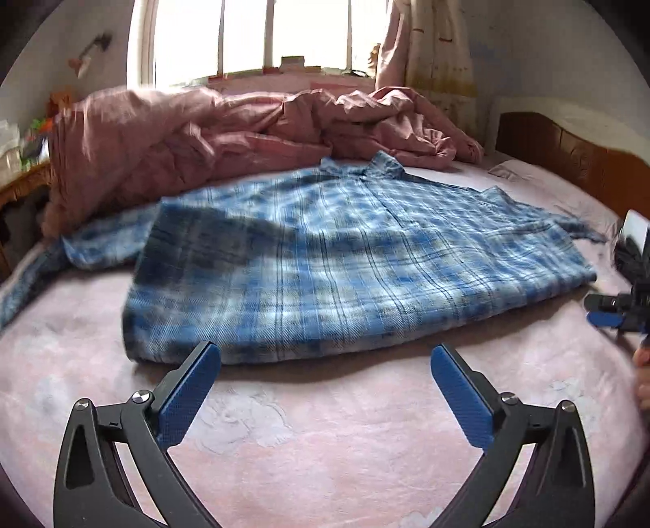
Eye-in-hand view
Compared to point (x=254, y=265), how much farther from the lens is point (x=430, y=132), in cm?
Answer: 51
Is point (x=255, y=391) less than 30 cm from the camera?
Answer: yes
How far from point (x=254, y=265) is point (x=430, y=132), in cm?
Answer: 84
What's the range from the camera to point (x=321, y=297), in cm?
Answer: 20
